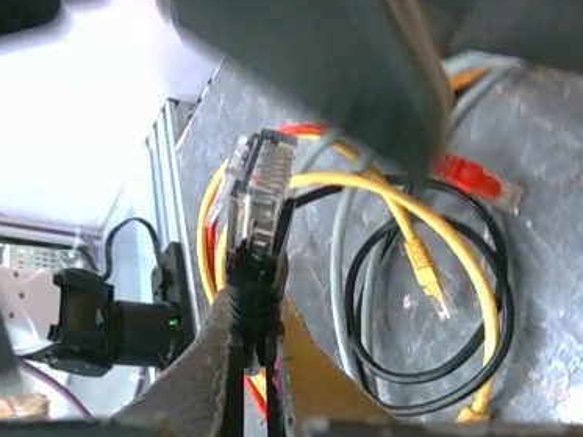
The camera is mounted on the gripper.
**Question:** Let me know the depth of the surface at 152,66. Spell it out.
**Answer:** Seventy-three centimetres

**Question:** Camera distance of the surface at 125,372? Spell it out.
**Answer:** Seventy-three centimetres

**Question:** Let me know the depth of the surface at 82,264. Spell it out.
**Answer:** Ninety-two centimetres

